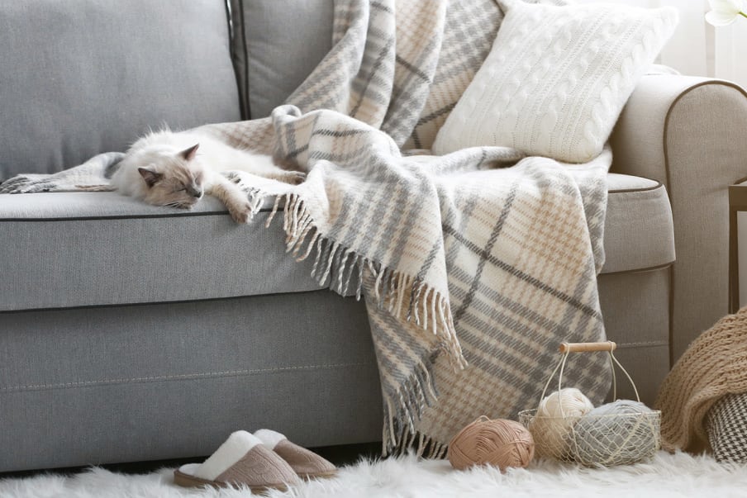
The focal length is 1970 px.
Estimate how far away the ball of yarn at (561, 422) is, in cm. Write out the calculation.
Edges: (576, 388), (537, 457)
Real size across the line of sight ≈ 13.2 cm
Apparent size = sqrt((576 - 537)^2 + (457 - 388)^2) = 79 px
Distance = focal length * real size / apparent size = 1970 * 13.2 / 79 = 329.2 cm
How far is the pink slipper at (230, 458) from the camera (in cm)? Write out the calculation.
Edges: (174, 471), (299, 480)
Real size across the line of sight ≈ 20.5 cm
Apparent size = sqrt((299 - 174)^2 + (480 - 471)^2) = 125 px
Distance = focal length * real size / apparent size = 1970 * 20.5 / 125 = 323.1 cm
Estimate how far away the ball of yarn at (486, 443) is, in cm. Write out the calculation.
Edges: (449, 444), (534, 445)
Real size across the line of sight ≈ 14.1 cm
Apparent size = sqrt((534 - 449)^2 + (445 - 444)^2) = 85 px
Distance = focal length * real size / apparent size = 1970 * 14.1 / 85 = 326.8 cm
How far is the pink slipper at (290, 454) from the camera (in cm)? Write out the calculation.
Edges: (254, 433), (330, 477)
Real size across the line of sight ≈ 14.6 cm
Apparent size = sqrt((330 - 254)^2 + (477 - 433)^2) = 88 px
Distance = focal length * real size / apparent size = 1970 * 14.6 / 88 = 326.8 cm
